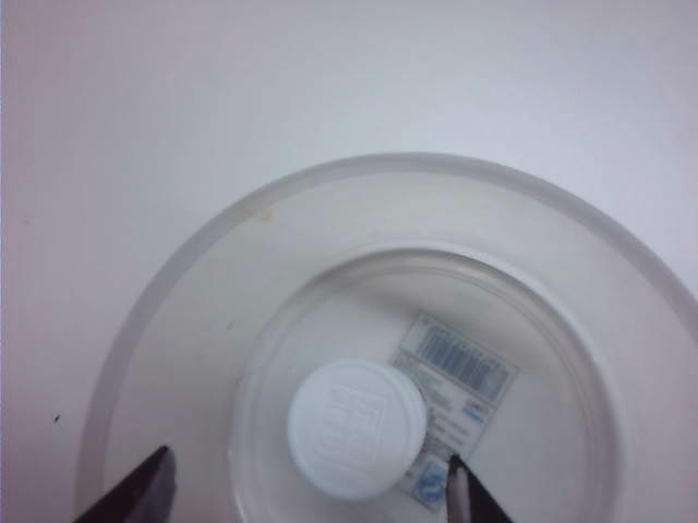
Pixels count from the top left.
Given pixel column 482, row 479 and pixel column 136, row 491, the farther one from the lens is pixel column 482, row 479.
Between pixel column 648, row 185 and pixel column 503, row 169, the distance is 5.1 cm.
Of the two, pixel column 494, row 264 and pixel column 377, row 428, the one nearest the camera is pixel column 377, row 428.
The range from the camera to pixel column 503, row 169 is 19.3 cm.
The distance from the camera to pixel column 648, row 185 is 18.1 cm.
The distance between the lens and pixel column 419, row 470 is 17.3 cm.
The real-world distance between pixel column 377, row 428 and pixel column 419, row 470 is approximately 6.8 cm.
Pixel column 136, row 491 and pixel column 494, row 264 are 14.1 cm apart.
